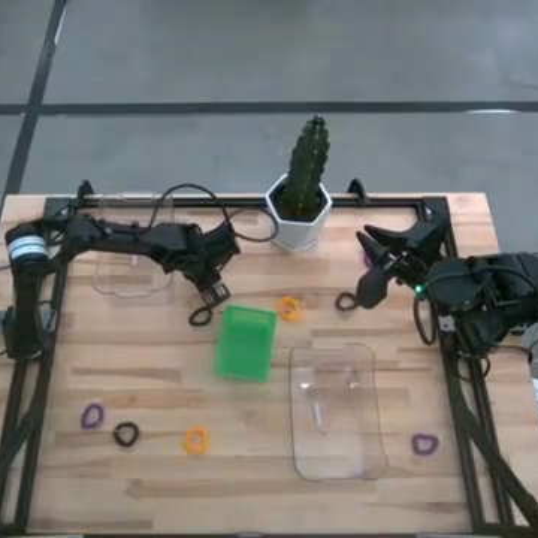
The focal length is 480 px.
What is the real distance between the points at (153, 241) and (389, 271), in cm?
39.4
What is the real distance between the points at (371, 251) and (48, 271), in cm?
50.1
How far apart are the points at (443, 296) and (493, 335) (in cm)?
36.6
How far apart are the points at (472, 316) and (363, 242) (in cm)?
19.1
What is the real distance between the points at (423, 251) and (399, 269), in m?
0.058
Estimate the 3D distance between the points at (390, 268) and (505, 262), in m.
0.151
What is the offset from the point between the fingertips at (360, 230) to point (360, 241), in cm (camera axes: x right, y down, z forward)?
-0.3, 1.8, -1.3
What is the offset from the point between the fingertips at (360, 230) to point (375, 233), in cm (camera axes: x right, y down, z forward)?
2.1, 0.6, -1.1
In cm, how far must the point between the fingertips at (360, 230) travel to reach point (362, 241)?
2.6
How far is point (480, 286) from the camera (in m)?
0.586
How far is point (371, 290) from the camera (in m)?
0.683
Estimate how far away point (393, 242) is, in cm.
75.1
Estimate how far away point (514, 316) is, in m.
0.858
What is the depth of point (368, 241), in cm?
75.1
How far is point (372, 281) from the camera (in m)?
0.683
